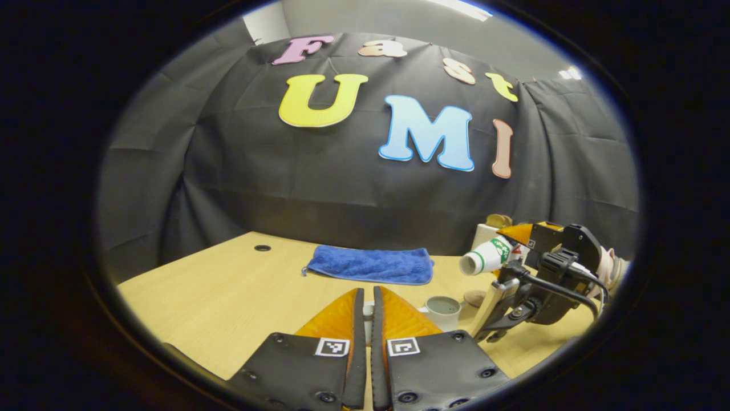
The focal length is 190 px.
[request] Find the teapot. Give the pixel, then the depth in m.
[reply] I don't see any teapot in this image.
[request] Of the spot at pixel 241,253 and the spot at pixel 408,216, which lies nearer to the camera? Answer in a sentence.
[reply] Looking at the spot at pixel 241,253 and the spot at pixel 408,216, the camera sits closer to the spot at pixel 241,253.
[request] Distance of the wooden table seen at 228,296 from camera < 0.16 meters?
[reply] no
